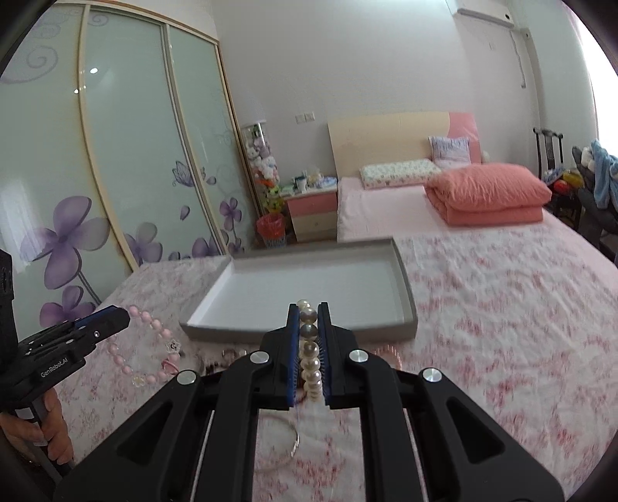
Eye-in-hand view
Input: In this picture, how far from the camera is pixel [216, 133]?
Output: 177.2 centimetres
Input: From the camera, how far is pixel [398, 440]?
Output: 4.0 centimetres
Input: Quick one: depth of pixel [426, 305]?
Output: 29.1 centimetres
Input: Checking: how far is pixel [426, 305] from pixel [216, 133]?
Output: 206.8 centimetres
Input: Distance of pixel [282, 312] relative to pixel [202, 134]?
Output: 176.4 centimetres
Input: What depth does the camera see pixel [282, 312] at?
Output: 34.2 centimetres
